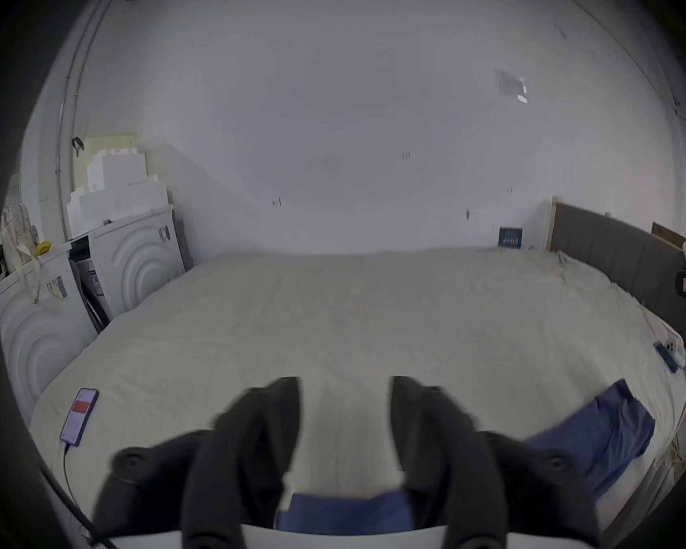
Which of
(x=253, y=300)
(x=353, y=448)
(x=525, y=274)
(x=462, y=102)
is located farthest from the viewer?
(x=462, y=102)

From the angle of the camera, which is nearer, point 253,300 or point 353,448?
point 353,448

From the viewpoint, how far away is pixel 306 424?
11.83 inches

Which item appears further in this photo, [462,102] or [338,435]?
[462,102]

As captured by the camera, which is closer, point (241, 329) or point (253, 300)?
point (241, 329)

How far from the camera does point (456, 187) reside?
1.013 m

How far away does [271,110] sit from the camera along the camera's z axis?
90.2cm

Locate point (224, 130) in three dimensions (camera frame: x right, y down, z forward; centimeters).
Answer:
(-62.2, -76.2, 93.5)

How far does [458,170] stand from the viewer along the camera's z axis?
0.980m

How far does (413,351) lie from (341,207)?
0.826 metres

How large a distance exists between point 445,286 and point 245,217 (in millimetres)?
1012

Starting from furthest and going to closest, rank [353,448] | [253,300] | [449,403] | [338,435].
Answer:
1. [253,300]
2. [338,435]
3. [353,448]
4. [449,403]

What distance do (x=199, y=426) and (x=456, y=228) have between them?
1.277 meters

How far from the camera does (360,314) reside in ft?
1.900

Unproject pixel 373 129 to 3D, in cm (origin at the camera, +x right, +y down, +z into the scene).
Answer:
(14.1, -68.7, 93.1)

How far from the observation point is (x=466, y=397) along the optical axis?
31.8 centimetres

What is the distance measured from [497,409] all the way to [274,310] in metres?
0.575

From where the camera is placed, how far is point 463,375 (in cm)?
36.3

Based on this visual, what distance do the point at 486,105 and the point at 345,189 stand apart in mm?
919

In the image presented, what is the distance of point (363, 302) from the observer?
63.8 centimetres

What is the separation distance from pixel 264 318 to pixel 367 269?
44.5cm

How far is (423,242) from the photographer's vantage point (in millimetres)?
1133

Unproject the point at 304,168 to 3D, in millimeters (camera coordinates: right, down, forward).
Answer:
(-189, -514, 1019)
